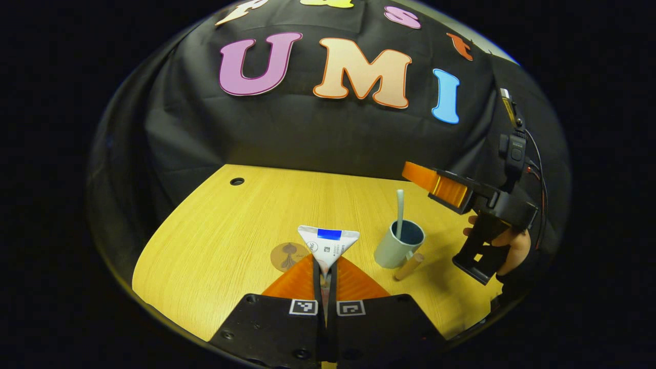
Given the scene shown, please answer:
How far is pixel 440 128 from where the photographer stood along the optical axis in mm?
515

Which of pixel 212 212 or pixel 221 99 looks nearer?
pixel 212 212

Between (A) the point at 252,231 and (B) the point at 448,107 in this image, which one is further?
(B) the point at 448,107

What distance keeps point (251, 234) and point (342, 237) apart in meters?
0.281

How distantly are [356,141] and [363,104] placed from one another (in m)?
0.155

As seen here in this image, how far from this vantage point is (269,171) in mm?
612

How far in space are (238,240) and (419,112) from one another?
2.383 ft

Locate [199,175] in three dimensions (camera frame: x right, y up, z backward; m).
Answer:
(-0.567, 0.064, -0.561)

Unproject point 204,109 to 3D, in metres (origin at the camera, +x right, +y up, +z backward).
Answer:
(-0.472, 0.337, -0.422)

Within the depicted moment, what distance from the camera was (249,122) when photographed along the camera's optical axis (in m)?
0.496

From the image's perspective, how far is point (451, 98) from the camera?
1.406 feet

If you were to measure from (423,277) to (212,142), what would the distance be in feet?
2.757

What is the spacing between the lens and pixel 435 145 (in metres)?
0.564

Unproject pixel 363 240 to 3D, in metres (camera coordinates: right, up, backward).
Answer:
(0.082, -0.140, -0.358)

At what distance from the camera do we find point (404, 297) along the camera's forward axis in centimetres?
6.3

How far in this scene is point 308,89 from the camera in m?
0.440

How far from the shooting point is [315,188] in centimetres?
54.5

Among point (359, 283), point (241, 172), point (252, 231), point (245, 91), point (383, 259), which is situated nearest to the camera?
point (359, 283)

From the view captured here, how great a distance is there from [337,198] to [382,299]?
1.448ft

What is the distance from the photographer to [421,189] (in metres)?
0.621

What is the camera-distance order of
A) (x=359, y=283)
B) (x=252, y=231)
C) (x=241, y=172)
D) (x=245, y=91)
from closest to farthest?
(x=359, y=283), (x=252, y=231), (x=245, y=91), (x=241, y=172)

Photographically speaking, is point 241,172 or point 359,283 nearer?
point 359,283

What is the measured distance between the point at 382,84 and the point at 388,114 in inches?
4.98
